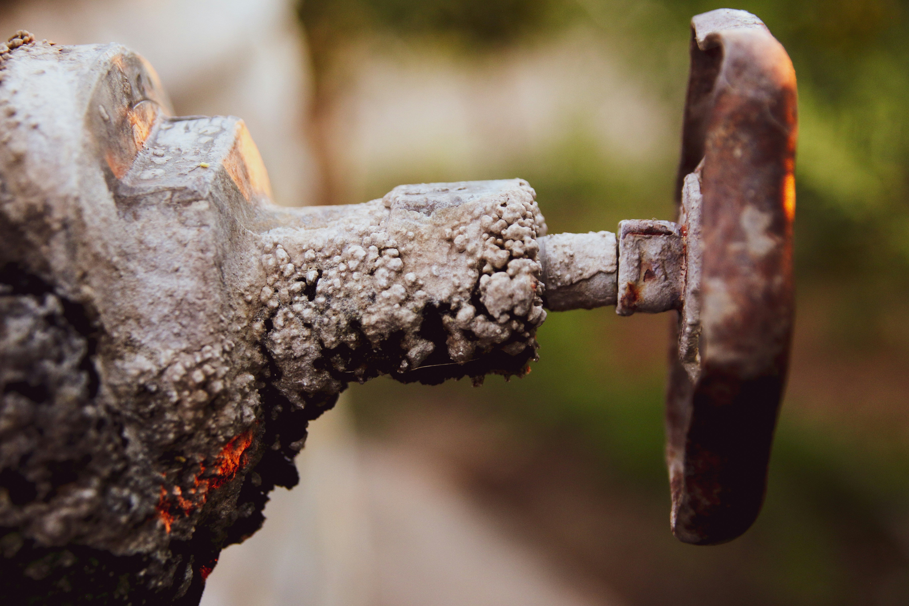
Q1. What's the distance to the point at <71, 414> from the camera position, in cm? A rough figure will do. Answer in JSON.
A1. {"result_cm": 8}

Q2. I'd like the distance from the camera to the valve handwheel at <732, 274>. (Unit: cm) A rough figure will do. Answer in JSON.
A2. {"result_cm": 8}

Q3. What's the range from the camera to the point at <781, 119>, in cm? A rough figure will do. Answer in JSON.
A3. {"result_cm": 8}

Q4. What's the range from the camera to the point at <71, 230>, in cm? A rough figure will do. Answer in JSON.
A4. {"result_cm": 8}

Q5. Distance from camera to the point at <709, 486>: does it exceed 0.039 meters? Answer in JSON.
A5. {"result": true}

